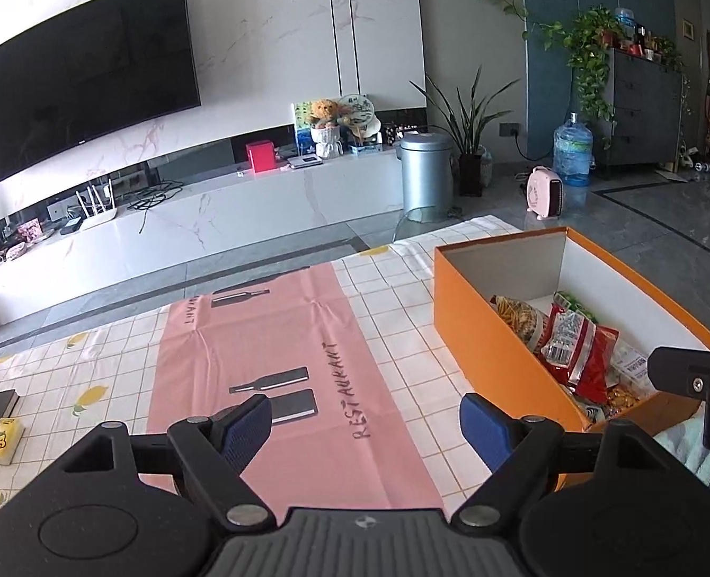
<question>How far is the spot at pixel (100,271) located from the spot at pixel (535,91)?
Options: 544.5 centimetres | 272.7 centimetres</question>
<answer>272.7 centimetres</answer>
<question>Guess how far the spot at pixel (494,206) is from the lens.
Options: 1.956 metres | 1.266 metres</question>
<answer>1.956 metres</answer>
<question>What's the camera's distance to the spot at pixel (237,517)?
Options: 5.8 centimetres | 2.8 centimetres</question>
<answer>5.8 centimetres</answer>
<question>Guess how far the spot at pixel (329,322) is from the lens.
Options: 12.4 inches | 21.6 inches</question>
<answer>21.6 inches</answer>
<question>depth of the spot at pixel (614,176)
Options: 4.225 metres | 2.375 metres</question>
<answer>2.375 metres</answer>
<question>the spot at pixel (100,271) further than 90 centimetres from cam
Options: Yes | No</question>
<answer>Yes</answer>
